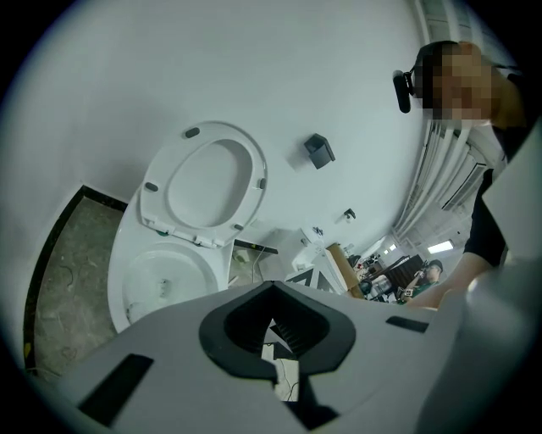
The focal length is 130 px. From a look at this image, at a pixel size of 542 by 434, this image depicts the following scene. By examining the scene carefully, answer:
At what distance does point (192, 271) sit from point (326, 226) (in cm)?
153.5

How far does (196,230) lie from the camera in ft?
1.415

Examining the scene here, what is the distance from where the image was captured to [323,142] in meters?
0.614

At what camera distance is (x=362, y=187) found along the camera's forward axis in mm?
1238

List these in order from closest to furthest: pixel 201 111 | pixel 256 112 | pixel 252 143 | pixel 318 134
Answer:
1. pixel 252 143
2. pixel 201 111
3. pixel 256 112
4. pixel 318 134

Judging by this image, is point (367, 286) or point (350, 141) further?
point (367, 286)

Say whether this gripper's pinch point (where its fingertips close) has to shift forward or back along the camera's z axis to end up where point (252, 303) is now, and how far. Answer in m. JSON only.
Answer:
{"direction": "back", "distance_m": 0.033}

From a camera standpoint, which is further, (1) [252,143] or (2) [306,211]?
(2) [306,211]

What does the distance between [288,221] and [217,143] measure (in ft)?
3.249

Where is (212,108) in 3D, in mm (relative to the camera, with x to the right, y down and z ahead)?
(-247, -471, 431)

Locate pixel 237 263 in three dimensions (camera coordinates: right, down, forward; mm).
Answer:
(-293, 413, 1104)

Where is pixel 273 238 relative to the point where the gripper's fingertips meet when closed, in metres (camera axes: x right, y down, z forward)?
(0.034, 0.175, 1.263)

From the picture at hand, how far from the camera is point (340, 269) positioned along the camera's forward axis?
193.9cm

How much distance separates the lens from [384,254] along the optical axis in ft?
13.406

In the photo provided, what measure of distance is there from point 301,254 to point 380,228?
343.7 centimetres

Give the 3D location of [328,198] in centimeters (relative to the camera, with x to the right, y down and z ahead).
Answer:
(56.2, -18.2, 117.2)

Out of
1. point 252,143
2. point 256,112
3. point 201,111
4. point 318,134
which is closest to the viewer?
point 252,143

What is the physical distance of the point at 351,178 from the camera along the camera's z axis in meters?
1.063

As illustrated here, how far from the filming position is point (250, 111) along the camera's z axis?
48.9 centimetres

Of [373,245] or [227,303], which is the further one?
[373,245]

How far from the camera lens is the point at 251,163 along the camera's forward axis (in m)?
0.388

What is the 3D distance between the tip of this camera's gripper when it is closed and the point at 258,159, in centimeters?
37.6

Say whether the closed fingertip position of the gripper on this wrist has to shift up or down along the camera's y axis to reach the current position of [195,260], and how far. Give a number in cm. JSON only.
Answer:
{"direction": "down", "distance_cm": 12.2}

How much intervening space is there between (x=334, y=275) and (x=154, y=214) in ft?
6.313

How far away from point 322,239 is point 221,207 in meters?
0.981

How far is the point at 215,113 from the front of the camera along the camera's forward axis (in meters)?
0.448

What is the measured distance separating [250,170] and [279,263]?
968mm
